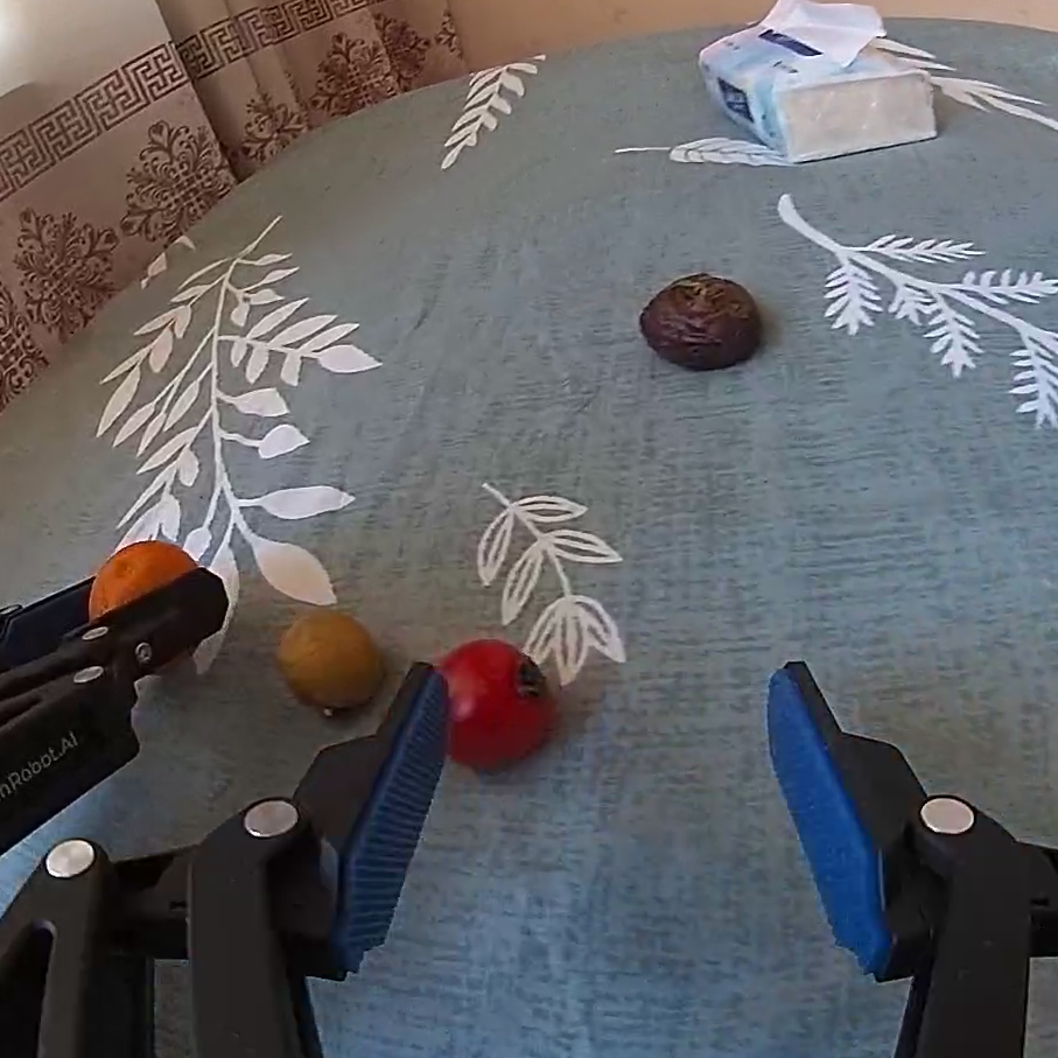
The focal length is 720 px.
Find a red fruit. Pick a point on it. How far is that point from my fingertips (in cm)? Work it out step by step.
Where the fingertips would meet: at (607, 699), depth ≈ 12.9 cm
Red fruit: at (503, 712), depth ≈ 14.4 cm
Ahead = object depth − fingertip depth = 14.4 − 12.9 = 1.5 cm
Right of the fingertips ≈ -2.2 cm
Down from the fingertips ≈ 0.7 cm
Straight-line distance = √(ahead² + right² + down²) = √(1.5² + (-2.2)² + 0.7²) = 2.8 cm
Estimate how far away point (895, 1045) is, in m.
0.090
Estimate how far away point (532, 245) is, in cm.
32.2
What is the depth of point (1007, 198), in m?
0.268
